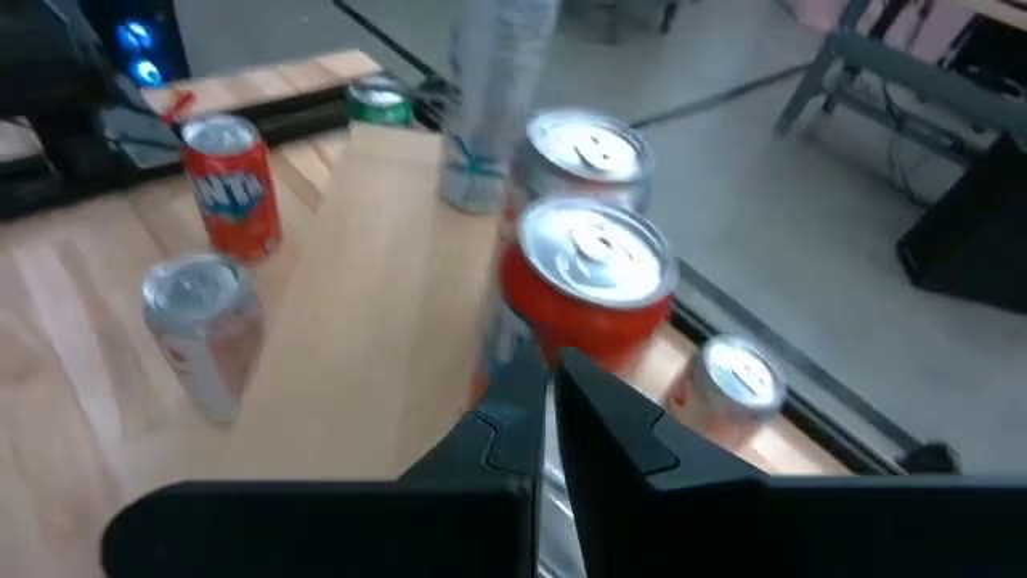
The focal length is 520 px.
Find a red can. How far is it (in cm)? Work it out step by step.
Position in the image: (586, 281)
Endpoints: (499, 294), (657, 327)
Span in the image = sqrt((657 - 499)^2 + (327 - 294)^2) = 161 px
True span: about 5.5 cm
Distance = focal length * true span / span in the image = 520 * 5.5 / 161 = 17.8 cm
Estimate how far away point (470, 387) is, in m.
0.274
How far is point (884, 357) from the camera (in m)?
1.754
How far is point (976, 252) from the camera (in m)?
1.891
